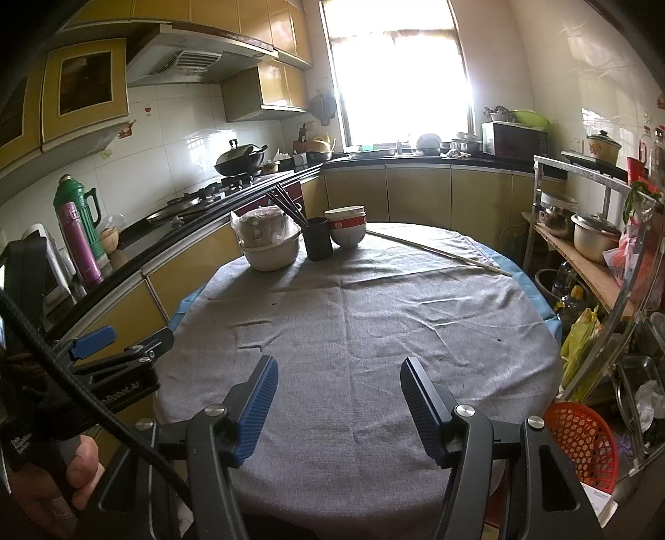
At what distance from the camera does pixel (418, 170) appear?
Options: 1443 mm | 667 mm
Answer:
1443 mm
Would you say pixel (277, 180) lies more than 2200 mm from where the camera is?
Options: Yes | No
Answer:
No
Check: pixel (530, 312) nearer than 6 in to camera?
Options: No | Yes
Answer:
No
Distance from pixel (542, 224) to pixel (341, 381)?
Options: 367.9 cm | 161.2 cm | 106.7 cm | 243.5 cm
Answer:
106.7 cm
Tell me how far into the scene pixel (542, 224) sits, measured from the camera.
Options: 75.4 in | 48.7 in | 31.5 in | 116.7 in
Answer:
31.5 in
